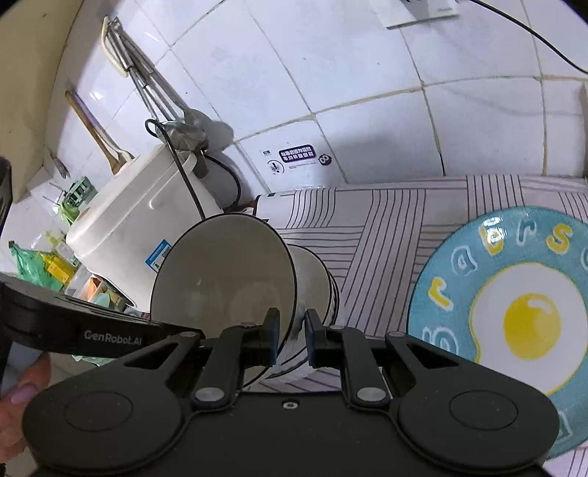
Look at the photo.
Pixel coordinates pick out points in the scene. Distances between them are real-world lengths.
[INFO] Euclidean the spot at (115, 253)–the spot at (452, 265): 15.6 inches
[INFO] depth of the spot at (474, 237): 7.6 inches
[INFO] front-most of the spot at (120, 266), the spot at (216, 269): the spot at (216, 269)
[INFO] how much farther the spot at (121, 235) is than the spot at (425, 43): 5.0 inches
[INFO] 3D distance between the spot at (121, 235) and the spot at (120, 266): 1.8 inches
